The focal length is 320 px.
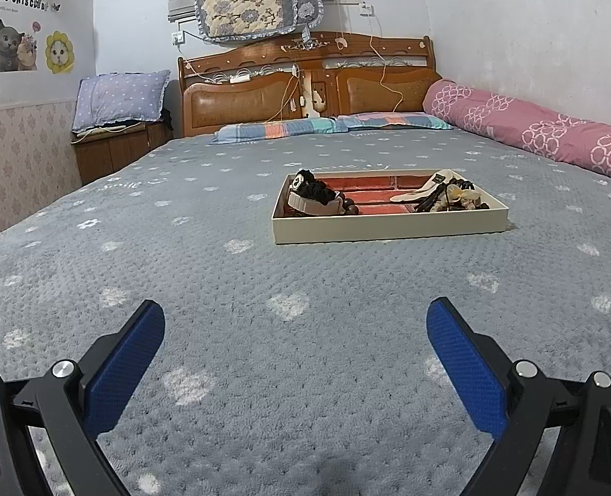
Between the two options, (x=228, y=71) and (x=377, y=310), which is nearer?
(x=377, y=310)

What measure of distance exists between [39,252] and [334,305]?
471 millimetres

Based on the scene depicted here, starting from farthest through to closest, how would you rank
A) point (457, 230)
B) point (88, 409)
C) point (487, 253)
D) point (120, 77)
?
1. point (120, 77)
2. point (457, 230)
3. point (487, 253)
4. point (88, 409)

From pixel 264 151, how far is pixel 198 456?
111.8 cm

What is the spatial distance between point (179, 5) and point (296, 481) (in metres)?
2.450

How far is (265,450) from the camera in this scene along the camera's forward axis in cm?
15.5

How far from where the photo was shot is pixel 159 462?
0.452 feet

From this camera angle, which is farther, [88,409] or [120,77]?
[120,77]

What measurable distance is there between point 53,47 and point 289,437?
90.20 inches

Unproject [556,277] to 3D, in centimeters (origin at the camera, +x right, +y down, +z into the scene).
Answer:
(27.8, 4.1, 27.2)

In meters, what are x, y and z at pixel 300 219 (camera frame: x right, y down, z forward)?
(-0.006, -0.035, 0.392)

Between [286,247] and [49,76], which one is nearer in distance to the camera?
[286,247]

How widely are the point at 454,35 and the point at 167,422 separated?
2212mm

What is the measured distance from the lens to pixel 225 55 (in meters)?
1.799

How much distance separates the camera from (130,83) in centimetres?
160.8

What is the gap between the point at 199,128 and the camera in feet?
6.041

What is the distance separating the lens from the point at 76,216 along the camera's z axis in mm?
560

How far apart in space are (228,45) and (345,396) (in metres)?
2.221

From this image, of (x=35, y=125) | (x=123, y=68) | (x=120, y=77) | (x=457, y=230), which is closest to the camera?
(x=457, y=230)

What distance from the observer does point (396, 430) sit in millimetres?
160

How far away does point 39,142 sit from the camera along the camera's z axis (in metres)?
1.264

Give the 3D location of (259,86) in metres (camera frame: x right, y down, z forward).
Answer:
(-0.284, -1.008, 1.811)

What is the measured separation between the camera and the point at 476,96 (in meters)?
1.397
